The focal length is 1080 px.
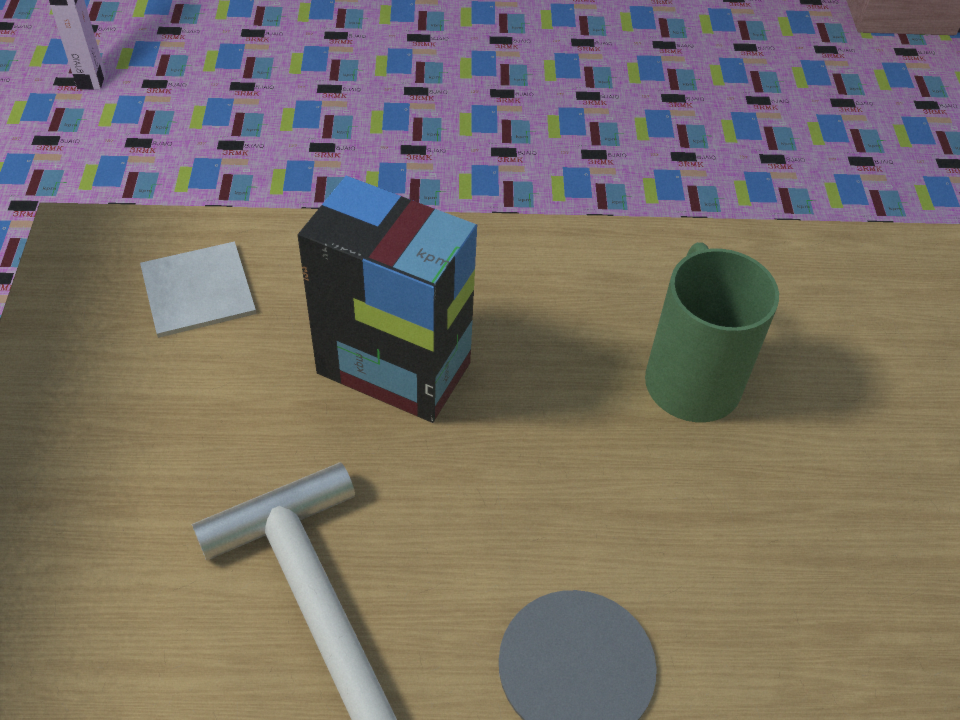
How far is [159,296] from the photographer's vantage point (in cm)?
87.9

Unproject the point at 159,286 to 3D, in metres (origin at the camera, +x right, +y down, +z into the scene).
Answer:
(-0.262, -0.060, 0.885)

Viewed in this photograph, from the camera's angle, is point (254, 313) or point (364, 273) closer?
point (364, 273)

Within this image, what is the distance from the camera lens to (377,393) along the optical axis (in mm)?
824

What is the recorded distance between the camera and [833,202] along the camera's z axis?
2081mm

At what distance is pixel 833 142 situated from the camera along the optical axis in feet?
7.17

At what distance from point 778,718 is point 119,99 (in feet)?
6.25

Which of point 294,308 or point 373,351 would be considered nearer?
point 373,351

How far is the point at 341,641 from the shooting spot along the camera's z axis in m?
0.69

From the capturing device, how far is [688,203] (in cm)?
206.5

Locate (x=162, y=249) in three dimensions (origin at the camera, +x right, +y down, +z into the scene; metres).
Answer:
(-0.269, -0.094, 0.917)

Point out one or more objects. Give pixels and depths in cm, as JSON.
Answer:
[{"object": "tile", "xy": [197, 289], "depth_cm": 88.5}, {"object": "hammer", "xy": [305, 575], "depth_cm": 71.3}]

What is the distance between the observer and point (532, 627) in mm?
720

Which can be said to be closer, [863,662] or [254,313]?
[863,662]

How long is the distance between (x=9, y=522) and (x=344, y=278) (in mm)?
292

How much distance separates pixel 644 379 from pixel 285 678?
1.161ft

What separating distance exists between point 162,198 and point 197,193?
6.4cm

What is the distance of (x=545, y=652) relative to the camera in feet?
2.33
